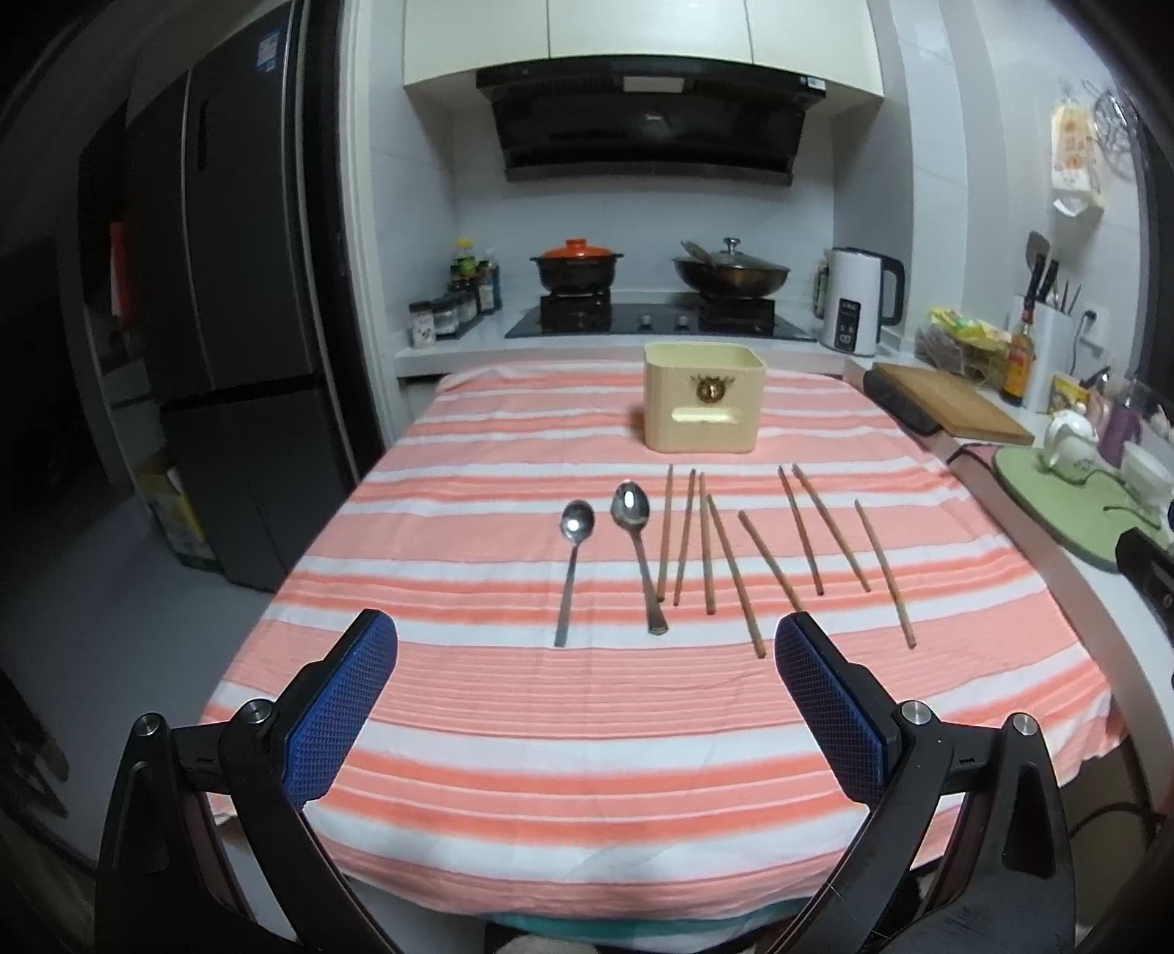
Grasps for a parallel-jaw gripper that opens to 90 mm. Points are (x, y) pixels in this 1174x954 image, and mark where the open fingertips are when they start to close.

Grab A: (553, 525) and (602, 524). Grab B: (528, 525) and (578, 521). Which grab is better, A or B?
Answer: A

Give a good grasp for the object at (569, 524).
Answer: [[552, 525], [603, 522]]

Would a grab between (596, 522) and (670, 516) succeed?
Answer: No

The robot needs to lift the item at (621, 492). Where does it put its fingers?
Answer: [[605, 509], [655, 507]]

